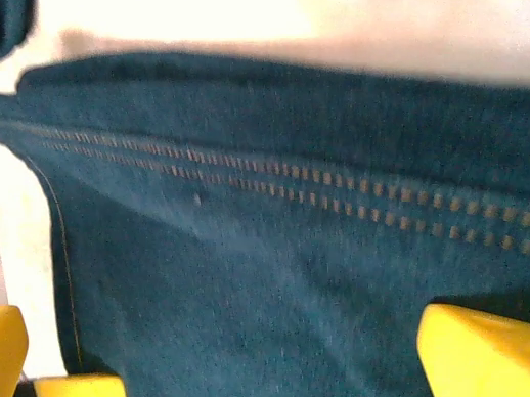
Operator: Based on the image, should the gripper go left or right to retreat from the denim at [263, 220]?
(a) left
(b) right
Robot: a
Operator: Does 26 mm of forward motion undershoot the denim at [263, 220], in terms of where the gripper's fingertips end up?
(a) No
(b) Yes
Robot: b
